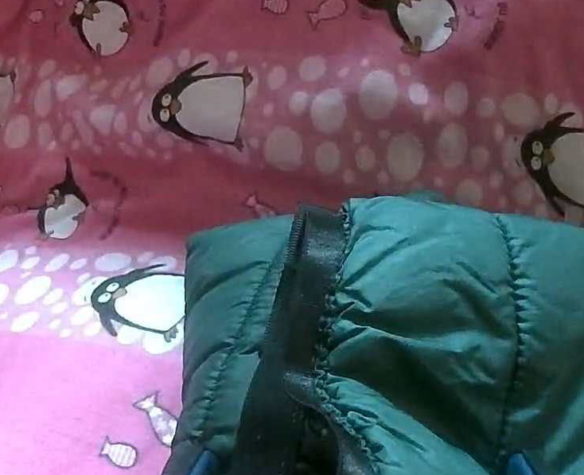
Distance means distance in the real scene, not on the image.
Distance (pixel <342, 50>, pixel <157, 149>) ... 109 mm
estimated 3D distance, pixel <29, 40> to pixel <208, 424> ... 289 mm
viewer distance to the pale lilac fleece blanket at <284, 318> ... not in view
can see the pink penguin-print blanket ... yes
